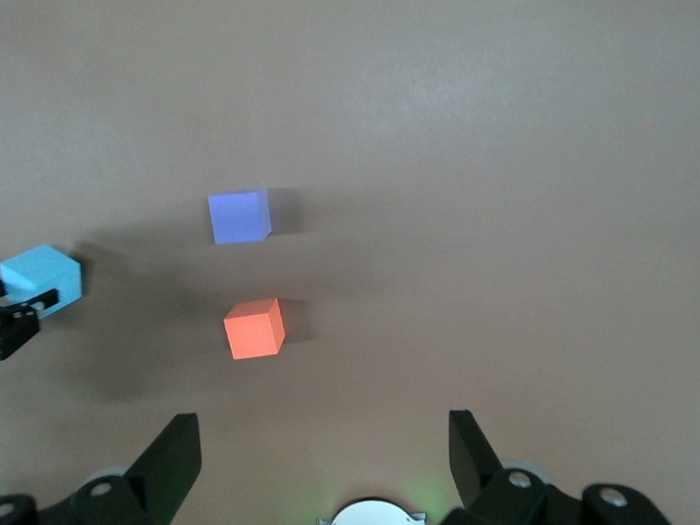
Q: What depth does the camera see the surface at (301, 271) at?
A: ~23.7 inches.
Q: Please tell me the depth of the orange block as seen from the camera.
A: ~22.1 inches.
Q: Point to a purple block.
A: (237, 216)
